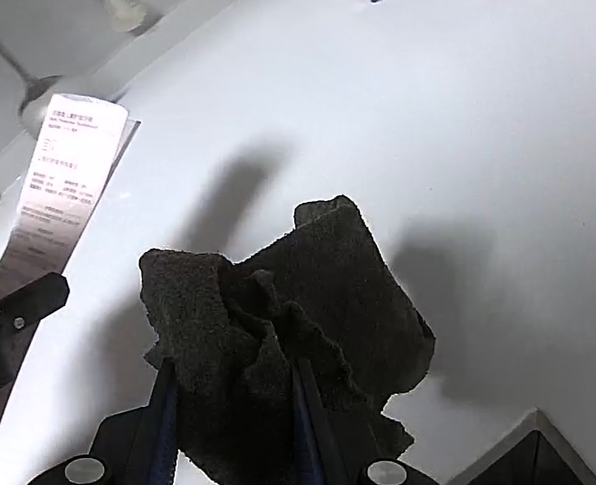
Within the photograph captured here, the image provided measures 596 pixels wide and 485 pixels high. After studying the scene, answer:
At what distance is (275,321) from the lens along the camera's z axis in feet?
0.456

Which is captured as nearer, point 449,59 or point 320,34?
point 449,59

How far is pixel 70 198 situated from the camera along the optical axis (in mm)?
248

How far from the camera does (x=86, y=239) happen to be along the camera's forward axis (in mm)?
427

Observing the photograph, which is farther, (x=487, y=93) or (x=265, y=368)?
(x=487, y=93)

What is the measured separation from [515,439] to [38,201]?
270 millimetres

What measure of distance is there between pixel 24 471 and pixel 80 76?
0.475 meters

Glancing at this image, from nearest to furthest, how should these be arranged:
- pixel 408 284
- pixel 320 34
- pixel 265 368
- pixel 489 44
pixel 265 368
pixel 408 284
pixel 489 44
pixel 320 34

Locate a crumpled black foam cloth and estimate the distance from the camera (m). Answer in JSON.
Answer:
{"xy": [312, 292], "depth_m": 0.144}

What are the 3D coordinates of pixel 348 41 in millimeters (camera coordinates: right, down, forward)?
(50, -183, 436)

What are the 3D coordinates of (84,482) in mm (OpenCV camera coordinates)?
(-33, 38, 68)

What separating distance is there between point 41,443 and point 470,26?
466mm

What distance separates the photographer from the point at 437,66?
1.190 ft

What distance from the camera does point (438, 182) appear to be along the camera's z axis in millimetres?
299

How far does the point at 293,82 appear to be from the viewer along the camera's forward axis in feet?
1.412

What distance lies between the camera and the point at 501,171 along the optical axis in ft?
0.931

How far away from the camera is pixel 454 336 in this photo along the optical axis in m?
0.239

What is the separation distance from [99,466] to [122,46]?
1.999ft
